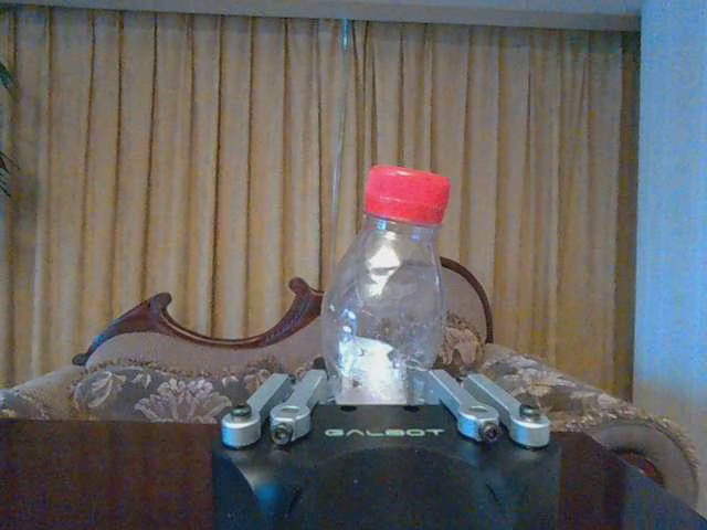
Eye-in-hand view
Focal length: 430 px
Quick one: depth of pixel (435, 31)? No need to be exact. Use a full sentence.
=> The estimated depth of pixel (435, 31) from the camera is 2.4 m.
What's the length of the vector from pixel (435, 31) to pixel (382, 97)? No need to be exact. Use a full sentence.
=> Going straight from pixel (435, 31) to pixel (382, 97) covers 0.5 m.
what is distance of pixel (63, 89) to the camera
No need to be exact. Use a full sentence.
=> Pixel (63, 89) is at a depth of 2.3 m.
